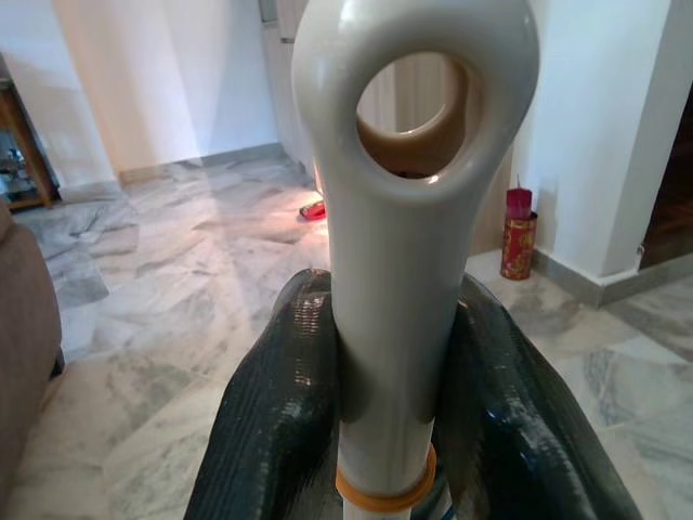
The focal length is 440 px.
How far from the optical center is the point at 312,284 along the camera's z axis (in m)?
0.08

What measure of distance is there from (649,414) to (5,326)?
1.40 meters

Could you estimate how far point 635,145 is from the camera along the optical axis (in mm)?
1102

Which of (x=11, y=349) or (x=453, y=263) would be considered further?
(x=11, y=349)

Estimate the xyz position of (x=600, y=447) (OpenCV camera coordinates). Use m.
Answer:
(0.033, 0.025, 0.058)

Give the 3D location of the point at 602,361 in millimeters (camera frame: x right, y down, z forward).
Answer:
(644, 266, 1141)

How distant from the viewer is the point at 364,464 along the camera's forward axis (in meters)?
0.09

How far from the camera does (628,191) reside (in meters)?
1.17

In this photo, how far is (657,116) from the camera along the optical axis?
1.07 m

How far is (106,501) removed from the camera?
3.007 ft

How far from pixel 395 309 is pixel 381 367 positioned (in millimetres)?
12

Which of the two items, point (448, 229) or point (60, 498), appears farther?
point (60, 498)

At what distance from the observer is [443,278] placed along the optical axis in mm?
63

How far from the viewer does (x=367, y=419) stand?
80 millimetres

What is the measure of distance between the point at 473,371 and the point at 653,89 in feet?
4.12
